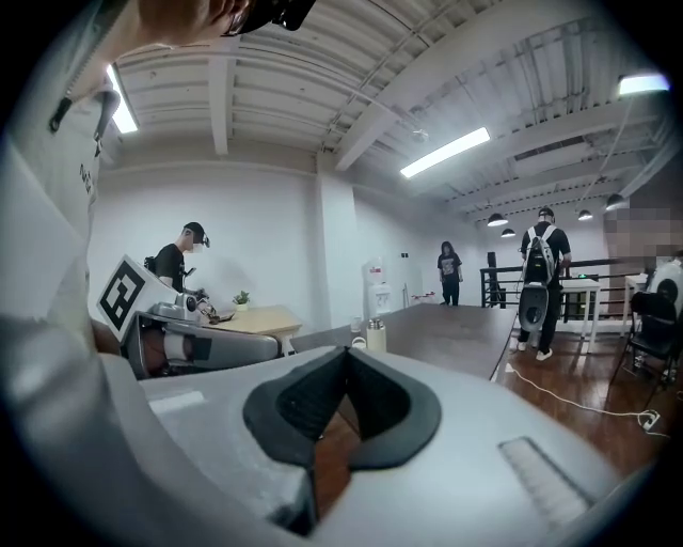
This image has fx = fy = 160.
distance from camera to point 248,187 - 168.0 centimetres
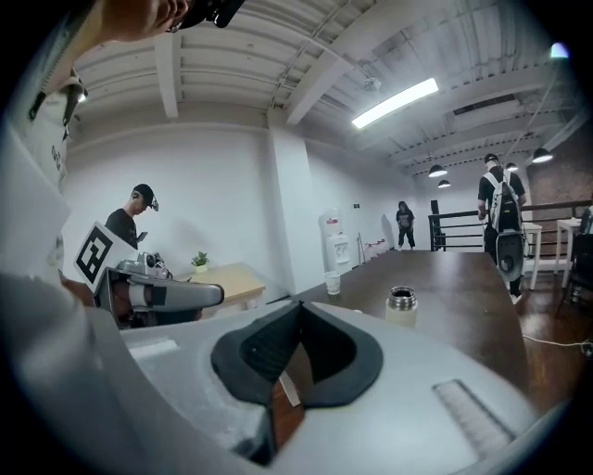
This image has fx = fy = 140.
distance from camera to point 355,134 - 249.3 centimetres
